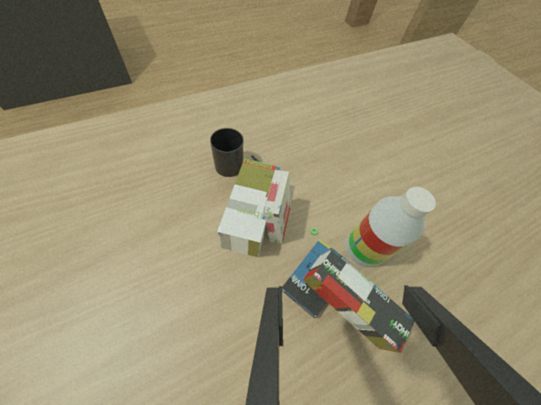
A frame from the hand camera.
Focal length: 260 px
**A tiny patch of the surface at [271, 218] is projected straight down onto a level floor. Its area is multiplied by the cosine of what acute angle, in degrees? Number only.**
90

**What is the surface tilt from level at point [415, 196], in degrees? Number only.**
0

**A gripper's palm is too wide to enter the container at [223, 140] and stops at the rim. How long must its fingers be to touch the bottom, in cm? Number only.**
6.0

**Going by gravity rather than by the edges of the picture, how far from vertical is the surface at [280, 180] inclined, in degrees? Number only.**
79

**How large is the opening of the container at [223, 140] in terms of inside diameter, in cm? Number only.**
4.8

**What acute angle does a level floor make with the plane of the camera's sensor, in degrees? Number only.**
31

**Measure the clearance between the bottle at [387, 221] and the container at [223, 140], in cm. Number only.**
20.2

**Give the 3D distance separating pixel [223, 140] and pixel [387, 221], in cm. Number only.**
27.5

